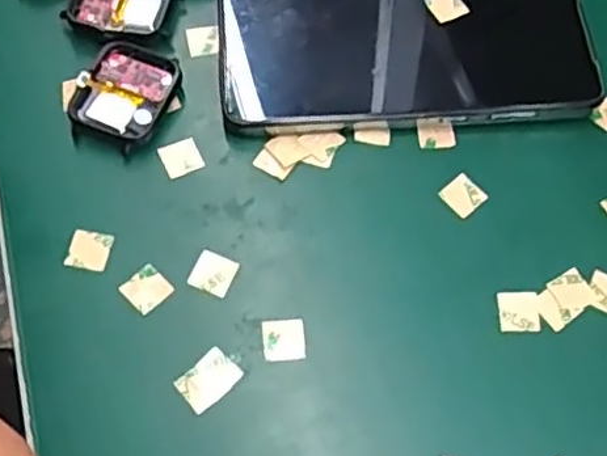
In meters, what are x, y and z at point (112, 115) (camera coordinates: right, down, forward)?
(-0.079, -0.046, 0.315)

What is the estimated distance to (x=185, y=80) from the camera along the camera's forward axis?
331 mm

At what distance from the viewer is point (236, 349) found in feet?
0.933

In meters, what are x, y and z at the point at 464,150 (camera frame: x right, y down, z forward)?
(0.069, -0.034, 0.323)

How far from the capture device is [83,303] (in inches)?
11.48

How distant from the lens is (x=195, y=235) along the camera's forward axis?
0.989 ft

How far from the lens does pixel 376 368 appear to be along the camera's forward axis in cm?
28.4

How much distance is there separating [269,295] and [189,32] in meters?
0.130

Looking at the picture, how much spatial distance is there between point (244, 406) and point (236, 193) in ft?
0.284

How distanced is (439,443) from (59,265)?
0.158m

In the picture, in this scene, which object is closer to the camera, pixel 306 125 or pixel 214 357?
pixel 214 357

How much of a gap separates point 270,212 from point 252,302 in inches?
1.53

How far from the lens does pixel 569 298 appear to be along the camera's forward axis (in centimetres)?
29.7

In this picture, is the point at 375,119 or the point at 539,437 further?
the point at 375,119

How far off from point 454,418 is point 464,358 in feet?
0.076

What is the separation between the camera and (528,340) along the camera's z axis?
11.42 inches

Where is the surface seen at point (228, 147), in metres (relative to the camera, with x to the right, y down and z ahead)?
(-0.032, -0.034, 0.322)

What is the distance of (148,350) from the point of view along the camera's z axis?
0.937 feet

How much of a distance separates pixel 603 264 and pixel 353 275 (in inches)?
4.04

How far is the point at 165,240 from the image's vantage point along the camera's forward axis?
0.300m
